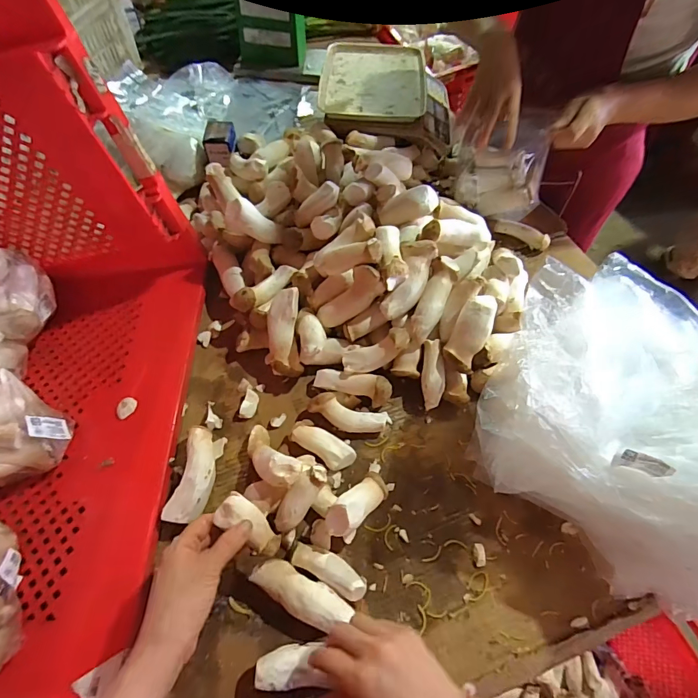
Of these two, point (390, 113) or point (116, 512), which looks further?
point (390, 113)

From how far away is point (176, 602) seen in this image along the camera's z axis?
345 mm

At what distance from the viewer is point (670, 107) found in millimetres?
655

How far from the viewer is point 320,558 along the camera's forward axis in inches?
17.77

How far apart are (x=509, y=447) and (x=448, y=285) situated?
226 millimetres

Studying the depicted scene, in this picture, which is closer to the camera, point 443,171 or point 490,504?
point 490,504

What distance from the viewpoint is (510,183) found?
69.9 cm

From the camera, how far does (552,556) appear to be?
0.474 m

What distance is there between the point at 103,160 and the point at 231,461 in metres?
0.388

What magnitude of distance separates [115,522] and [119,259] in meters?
0.361

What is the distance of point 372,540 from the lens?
48.3 centimetres

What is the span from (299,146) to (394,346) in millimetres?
369

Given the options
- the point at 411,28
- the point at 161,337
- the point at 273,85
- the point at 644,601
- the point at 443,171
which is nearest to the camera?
the point at 644,601

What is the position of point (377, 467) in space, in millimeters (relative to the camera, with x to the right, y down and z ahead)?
(36, 150, 527)

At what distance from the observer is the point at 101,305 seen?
0.645m

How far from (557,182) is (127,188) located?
745 mm

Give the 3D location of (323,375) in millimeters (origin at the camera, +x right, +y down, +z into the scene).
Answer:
(-34, 37, 573)

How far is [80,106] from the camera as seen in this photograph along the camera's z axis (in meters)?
0.435

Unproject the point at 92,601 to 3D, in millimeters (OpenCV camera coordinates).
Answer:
(-268, 265, 436)

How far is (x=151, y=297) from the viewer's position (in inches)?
25.11

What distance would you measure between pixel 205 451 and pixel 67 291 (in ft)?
1.146

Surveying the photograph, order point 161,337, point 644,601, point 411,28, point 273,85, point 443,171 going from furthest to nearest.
point 411,28, point 273,85, point 443,171, point 161,337, point 644,601

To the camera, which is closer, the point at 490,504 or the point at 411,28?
the point at 490,504
